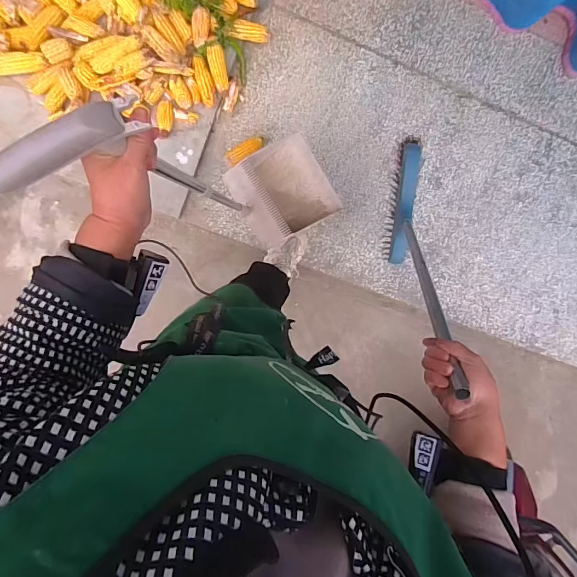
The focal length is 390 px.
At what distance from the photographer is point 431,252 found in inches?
53.18

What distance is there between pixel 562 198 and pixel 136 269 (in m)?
1.530

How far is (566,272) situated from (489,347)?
1.242 feet

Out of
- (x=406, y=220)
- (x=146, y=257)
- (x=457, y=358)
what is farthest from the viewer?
(x=406, y=220)

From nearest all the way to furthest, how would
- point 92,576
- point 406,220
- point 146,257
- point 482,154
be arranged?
point 92,576
point 146,257
point 406,220
point 482,154

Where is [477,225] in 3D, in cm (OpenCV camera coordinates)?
(64.9, -21.6, 135.6)

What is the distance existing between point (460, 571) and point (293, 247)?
39.98 inches

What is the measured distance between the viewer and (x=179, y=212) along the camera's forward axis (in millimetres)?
1254

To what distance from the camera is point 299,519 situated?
22.7 cm

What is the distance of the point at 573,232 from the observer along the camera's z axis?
1402 mm

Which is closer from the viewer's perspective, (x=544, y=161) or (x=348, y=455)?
(x=348, y=455)

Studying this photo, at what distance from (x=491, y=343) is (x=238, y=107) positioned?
3.900ft

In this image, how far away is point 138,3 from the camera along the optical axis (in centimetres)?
111.1

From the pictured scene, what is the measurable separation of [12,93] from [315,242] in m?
1.003

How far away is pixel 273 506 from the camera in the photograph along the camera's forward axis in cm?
22.4

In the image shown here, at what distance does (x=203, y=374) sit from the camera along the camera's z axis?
28.4cm

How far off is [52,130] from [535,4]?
4.980ft

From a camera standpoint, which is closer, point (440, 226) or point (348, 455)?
point (348, 455)

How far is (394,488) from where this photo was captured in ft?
0.923

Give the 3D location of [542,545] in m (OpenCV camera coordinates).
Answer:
(0.623, 0.632, 0.968)

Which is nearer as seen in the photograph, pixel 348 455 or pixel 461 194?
pixel 348 455

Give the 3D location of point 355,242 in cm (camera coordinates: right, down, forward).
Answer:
(22.6, -15.4, 132.5)

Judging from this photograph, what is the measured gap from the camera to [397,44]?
1273 mm
